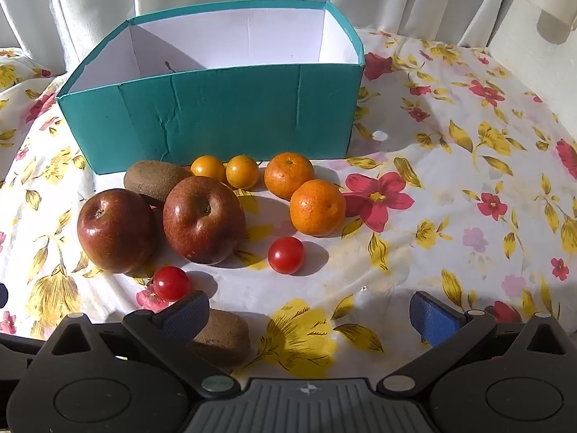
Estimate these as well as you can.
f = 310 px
3D distance between the teal box at pixel (257,78) and the kiwi at pixel (151,179) (millimeters)	124
the kiwi at pixel (151,179) vs the flowered cloth at pixel (477,203) farther	flowered cloth
the apple at pixel (204,223) grip opening (millimeters)	63
the apple at pixel (204,223) camera range (millimeters)	211
